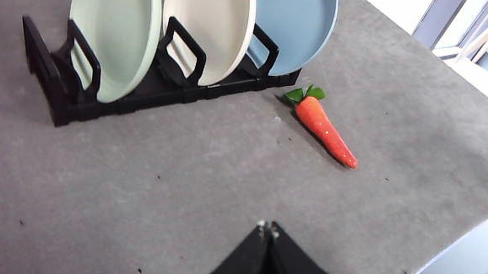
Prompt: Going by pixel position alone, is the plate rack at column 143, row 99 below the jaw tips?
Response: No.

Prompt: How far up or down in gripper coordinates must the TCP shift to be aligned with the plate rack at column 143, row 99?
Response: You'd move 3.8 cm down.

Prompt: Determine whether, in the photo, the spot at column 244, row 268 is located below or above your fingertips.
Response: The spot at column 244, row 268 appears below the fingertips in the photo.

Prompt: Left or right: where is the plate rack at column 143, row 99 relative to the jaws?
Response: Left, as far as I can tell.

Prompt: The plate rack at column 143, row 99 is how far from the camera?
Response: Roughly 52.7 cm.

